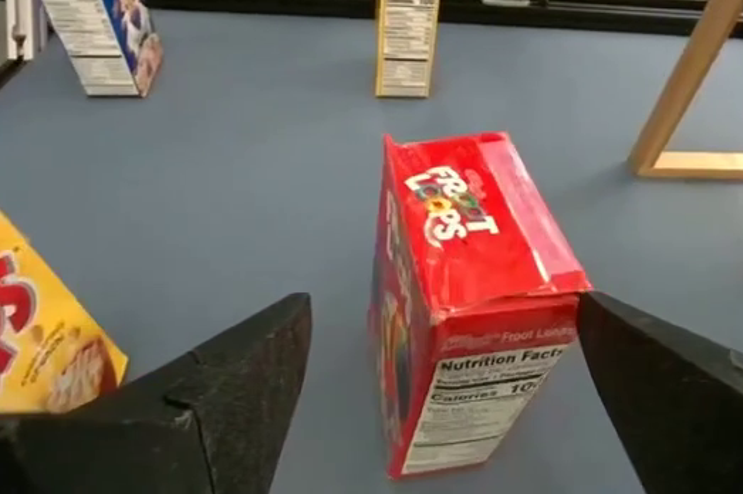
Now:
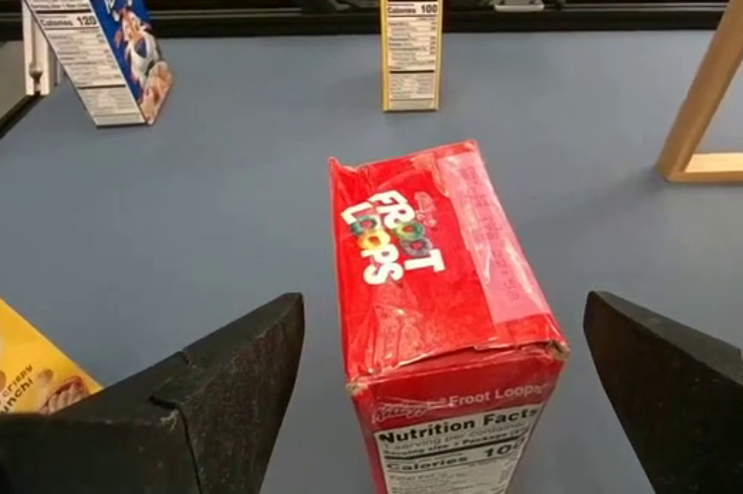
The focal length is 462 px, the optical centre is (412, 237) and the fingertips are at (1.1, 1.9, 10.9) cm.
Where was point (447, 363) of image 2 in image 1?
[505, 304]
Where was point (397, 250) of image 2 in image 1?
[458, 214]
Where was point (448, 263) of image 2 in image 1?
[500, 227]
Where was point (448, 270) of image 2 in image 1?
[501, 233]
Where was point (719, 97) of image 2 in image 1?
[689, 99]
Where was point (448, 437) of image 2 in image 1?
[491, 370]
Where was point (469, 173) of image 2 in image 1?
[506, 158]
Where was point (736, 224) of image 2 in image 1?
[695, 218]
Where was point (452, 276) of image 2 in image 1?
[505, 237]
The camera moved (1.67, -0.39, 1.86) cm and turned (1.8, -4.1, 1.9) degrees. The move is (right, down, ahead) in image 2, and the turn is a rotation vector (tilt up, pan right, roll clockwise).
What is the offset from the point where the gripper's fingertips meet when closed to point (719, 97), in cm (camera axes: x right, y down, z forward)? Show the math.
Same point in image 1: (689, 99)
Lens distortion: small
With the camera's turn undone = (689, 99) rotated by (-1.8, 4.1, -1.9) degrees = (728, 99)
Parallax in x = 728 - 719 = 9 px, too small to triangulate
Depth by eye ≈ 26.6 cm
Right of the camera ≈ 18.0 cm
Down from the camera ≈ -8.2 cm
Offset = (right, down, depth) - fingertips = (18.0, -8.2, 26.6) - (1.1, 1.9, 10.9) = (16.9, -10.1, 15.7) cm
Between the fingers? no
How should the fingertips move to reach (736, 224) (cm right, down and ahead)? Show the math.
Same point in image 1: (695, 218)
Lens distortion: small
With the camera's turn undone = (695, 218) rotated by (-1.8, 4.1, -1.9) degrees = (742, 222)
Parallax in x = 742 - 736 = 6 px, too small to triangulate
Depth by eye ≈ 28.2 cm
Right of the camera ≈ 20.1 cm
Down from the camera ≈ -0.8 cm
Offset = (right, down, depth) - fingertips = (20.1, -0.8, 28.2) - (1.1, 1.9, 10.9) = (19.0, -2.7, 17.3) cm
Between the fingers? no
